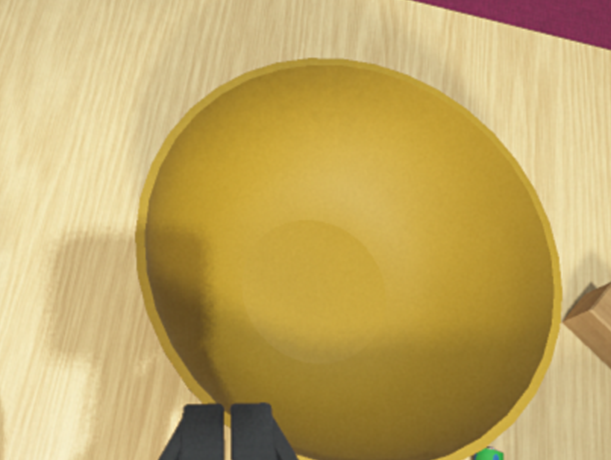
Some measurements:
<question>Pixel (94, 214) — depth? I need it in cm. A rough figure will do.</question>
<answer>Approximately 30 centimetres</answer>
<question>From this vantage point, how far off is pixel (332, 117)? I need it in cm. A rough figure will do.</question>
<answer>Approximately 31 centimetres</answer>
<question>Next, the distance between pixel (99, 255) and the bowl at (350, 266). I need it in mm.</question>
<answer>Approximately 98 millimetres</answer>
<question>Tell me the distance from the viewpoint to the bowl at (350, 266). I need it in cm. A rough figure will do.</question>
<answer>Approximately 31 centimetres</answer>
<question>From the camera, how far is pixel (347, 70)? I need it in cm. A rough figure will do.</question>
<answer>Approximately 29 centimetres</answer>
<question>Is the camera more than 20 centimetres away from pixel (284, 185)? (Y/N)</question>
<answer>Y</answer>
